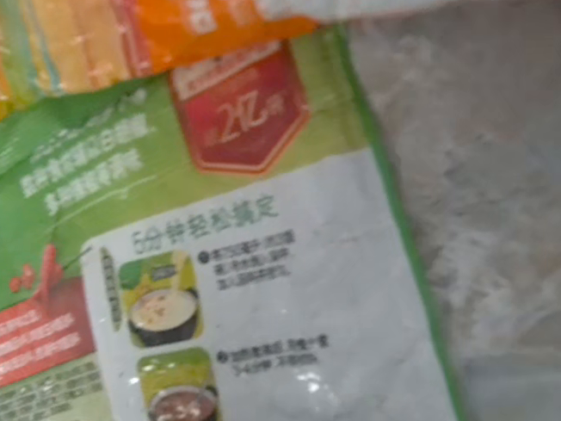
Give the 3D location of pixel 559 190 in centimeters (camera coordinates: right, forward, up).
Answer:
(4.3, 9.3, 0.2)

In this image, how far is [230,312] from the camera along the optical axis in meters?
0.110

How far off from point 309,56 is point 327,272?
3.5cm

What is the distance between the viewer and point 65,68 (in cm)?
9.8

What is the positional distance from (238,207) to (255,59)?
25mm

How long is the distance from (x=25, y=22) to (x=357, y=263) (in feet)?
0.221

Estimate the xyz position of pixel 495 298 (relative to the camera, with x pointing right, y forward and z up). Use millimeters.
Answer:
(35, 98, -14)

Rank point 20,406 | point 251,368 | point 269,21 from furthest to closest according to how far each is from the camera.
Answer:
point 20,406 > point 251,368 > point 269,21

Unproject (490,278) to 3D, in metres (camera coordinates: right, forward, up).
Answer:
(0.035, 0.098, -0.011)

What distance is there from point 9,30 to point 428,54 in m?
0.069

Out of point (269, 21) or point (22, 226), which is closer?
point (269, 21)

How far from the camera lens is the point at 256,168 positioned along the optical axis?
0.107 meters

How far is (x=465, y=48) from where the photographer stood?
9.6cm

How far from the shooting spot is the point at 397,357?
103mm

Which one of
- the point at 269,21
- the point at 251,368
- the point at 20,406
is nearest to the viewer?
the point at 269,21

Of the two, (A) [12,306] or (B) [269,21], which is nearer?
(B) [269,21]

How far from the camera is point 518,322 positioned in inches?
3.84

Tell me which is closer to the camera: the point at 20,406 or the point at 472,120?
the point at 472,120

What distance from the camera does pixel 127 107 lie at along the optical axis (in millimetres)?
113

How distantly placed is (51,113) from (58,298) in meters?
0.037

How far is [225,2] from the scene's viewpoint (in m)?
0.085

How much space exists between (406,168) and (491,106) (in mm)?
16

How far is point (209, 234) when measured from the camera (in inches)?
4.36
